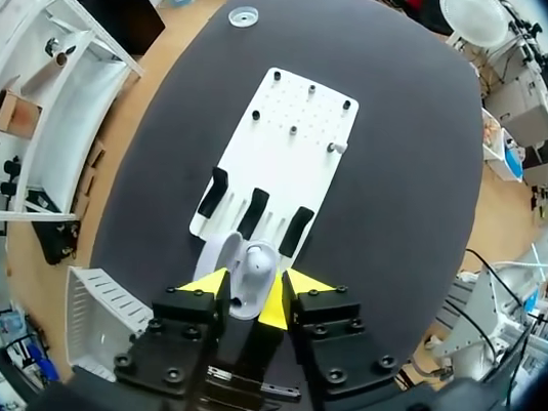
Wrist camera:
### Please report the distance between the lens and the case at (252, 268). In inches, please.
4.5 inches

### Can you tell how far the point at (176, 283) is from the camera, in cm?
30.9 centimeters

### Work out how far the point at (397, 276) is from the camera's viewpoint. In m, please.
0.301 meters

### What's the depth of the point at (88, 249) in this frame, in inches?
42.8 inches

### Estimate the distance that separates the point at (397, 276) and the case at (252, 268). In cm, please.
29.7 centimeters

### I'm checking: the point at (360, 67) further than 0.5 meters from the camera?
no

